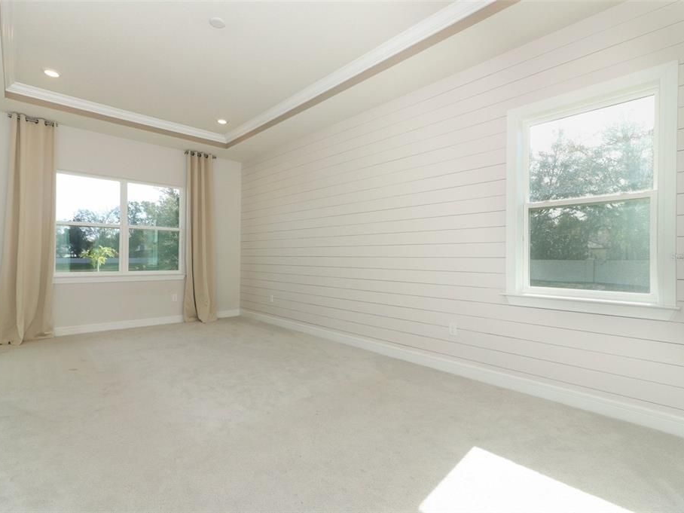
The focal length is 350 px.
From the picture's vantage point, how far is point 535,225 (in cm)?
288

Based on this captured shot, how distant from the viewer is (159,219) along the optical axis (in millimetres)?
5476

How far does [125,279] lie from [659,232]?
5956mm

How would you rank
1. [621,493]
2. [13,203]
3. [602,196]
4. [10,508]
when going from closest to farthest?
[10,508]
[621,493]
[602,196]
[13,203]

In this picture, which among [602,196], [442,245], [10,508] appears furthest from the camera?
[442,245]

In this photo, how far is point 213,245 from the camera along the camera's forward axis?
5852 millimetres

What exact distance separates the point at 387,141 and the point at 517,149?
1.40 m

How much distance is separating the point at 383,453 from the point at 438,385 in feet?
3.92

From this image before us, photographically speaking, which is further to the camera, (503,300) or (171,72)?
(171,72)

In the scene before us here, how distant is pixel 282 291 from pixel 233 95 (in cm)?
282

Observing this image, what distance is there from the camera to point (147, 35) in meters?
2.92

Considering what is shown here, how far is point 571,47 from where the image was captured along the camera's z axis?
2623 millimetres

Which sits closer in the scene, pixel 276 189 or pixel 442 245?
pixel 442 245

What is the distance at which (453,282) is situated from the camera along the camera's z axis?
3.28m

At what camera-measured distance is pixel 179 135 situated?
5.04 meters

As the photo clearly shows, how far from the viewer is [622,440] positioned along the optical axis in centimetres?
211

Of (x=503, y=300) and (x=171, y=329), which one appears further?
(x=171, y=329)

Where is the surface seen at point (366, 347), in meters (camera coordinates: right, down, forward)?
(0.28, 1.06, 4.06)

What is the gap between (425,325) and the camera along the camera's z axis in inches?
138

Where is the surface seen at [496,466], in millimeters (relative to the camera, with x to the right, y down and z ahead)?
(787, 1075, 1817)

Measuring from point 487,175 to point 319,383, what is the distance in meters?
2.28

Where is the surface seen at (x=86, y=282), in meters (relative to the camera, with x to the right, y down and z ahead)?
(-3.59, 0.36, 4.73)

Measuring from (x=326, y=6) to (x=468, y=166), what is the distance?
68.4 inches
